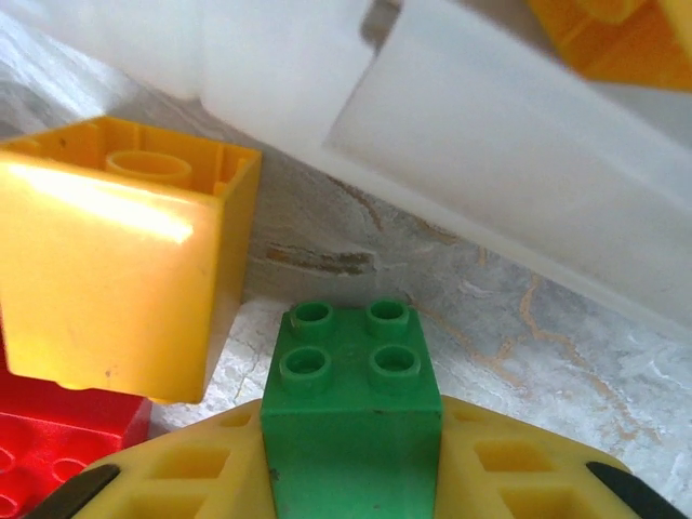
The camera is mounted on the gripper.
Which lies at a shorter distance from the camera: point (490,51) or point (528,28)? Use a full sentence.
=> Depth-wise, of point (490,51) and point (528,28), the nearer is point (490,51).
Judging from the image, how far is point (486,281) from point (403,480)? Answer in mm. Use a full sentence.
=> Between point (486,281) and point (403,480), the distance is 47 mm.
If I drew a straight line from point (528,28) to point (410,230), how long would it be? Answer in mm. Use a full sentence.
=> Point (528,28) and point (410,230) sit about 43 mm from each other.
Tell me the distance between the camera and point (410,230). Answer in mm. Use a full sentence.
=> Relative to the camera, point (410,230) sits at a depth of 92 mm.
How far is point (483,266) from me, looking through this camera? Answer in mm. Use a full sentence.
=> Point (483,266) lies at roughly 97 mm from the camera.
Camera-to-point (403,480) range? Answer in mm. Use a full sentence.
=> The camera sees point (403,480) at a depth of 76 mm.
How far away from the viewer does point (486,281) sit? Answer in mm. Use a full sentence.
=> From the lens, point (486,281) is about 98 mm away.
